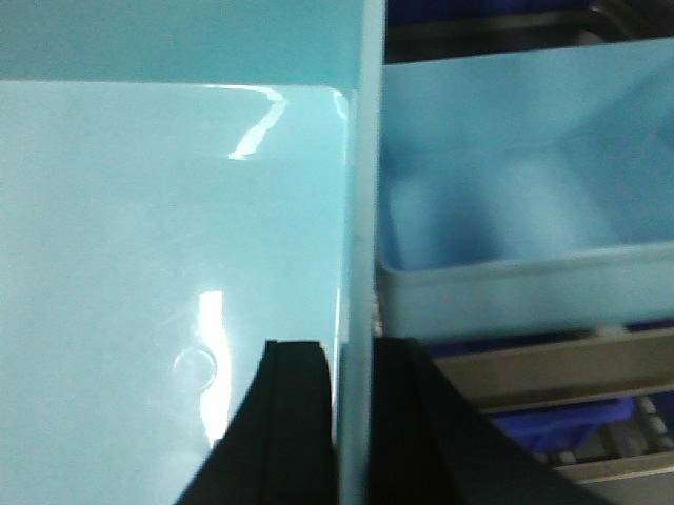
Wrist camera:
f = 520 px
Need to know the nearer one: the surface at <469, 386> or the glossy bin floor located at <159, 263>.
glossy bin floor located at <159, 263>

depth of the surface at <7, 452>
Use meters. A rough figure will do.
0.17

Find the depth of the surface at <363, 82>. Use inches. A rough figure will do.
5

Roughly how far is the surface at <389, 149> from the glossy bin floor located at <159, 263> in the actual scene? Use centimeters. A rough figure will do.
38

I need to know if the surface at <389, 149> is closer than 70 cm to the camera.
Yep.

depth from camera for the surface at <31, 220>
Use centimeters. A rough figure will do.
19

